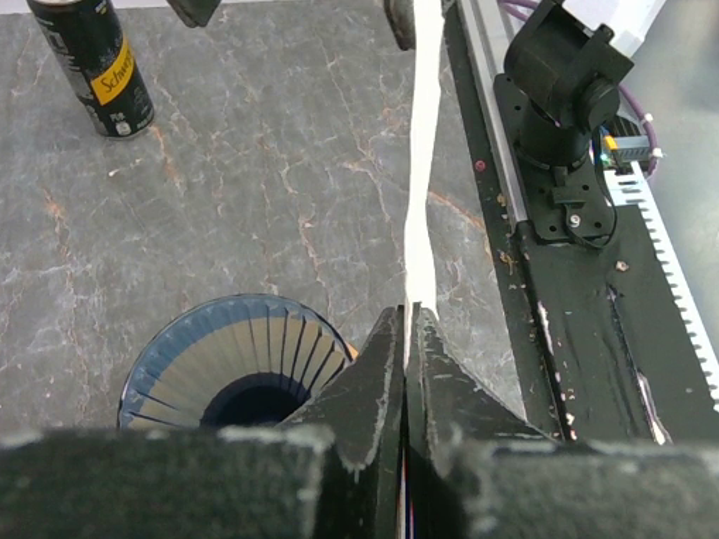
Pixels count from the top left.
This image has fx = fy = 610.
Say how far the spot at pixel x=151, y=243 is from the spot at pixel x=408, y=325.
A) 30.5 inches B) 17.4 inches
B
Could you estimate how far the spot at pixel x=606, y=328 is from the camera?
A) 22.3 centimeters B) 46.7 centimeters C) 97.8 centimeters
B
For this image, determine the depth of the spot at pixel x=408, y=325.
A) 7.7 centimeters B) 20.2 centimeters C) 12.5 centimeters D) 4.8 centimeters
C
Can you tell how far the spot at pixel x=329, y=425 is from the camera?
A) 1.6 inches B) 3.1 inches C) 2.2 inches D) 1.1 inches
B
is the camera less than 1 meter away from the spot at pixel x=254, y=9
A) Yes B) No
A
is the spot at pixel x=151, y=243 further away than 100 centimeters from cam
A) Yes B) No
B
